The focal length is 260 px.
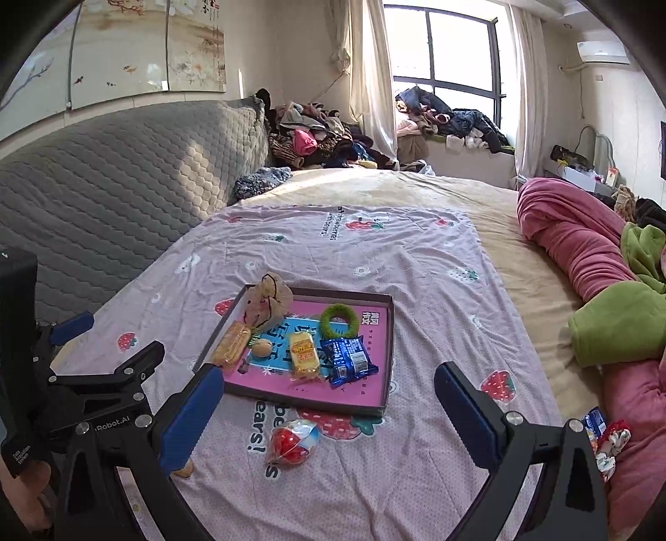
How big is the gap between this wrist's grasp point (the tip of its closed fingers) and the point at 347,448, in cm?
22.1

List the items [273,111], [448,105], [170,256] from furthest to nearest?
1. [448,105]
2. [273,111]
3. [170,256]

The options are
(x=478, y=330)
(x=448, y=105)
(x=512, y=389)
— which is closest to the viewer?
(x=512, y=389)

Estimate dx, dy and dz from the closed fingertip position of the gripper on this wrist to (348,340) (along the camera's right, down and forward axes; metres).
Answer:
(0.026, 0.040, 0.260)

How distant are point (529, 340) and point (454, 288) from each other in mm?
199

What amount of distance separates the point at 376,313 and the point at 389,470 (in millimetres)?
281

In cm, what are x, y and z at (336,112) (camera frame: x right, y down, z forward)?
(5.8, -167.1, 197.6)

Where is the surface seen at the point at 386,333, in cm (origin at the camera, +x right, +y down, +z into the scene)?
(9.7, 7.3, 42.9)

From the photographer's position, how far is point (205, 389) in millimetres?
94

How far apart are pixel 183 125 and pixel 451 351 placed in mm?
1274

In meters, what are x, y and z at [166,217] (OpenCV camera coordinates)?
(-0.623, -0.281, 0.795)

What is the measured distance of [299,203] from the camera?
100.6cm

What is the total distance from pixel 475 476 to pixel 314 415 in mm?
236

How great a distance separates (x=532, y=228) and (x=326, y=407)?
801mm

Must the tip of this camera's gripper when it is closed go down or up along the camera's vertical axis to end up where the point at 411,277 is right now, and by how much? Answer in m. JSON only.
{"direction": "up", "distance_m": 0.065}

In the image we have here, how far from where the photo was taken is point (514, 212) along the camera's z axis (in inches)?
35.05

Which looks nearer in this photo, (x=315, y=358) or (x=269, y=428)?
(x=269, y=428)

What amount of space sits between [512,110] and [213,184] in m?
3.078

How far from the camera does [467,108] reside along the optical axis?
2.235 metres

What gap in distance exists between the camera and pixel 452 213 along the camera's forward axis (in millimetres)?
824

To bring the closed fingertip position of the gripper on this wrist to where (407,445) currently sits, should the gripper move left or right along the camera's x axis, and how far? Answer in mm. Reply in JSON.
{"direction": "right", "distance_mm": 96}

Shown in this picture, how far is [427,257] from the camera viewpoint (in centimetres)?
59.7

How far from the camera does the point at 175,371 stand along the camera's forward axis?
379 millimetres

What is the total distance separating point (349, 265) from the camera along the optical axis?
0.586m

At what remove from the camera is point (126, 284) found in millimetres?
631

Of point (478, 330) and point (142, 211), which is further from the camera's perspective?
point (142, 211)
